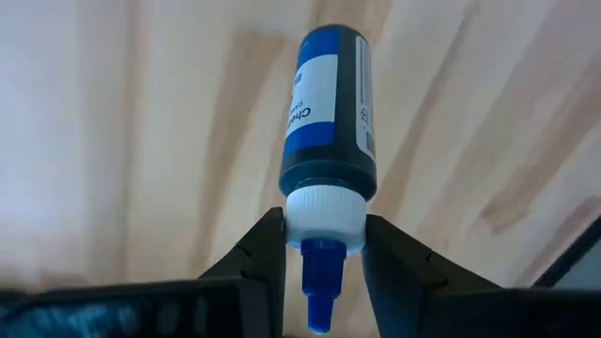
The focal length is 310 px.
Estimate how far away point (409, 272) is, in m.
0.065
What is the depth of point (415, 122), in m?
0.211
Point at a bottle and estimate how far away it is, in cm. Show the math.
Location: (329, 159)
Edges: (280, 179), (375, 179)
Span in pixels = 375 - 280 = 95 px
Physical span ≈ 3.0 cm
Depth = focal length × physical span / span in pixels = 310 × 3.0 / 95 = 9.8 cm
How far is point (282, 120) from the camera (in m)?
0.209
